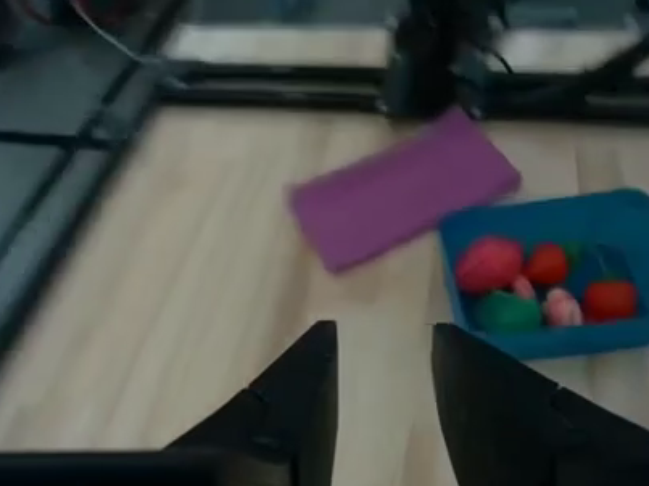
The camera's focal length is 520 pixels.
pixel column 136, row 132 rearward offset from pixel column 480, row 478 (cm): 59.5
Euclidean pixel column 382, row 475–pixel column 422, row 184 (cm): 29.8
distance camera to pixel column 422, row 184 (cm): 55.7
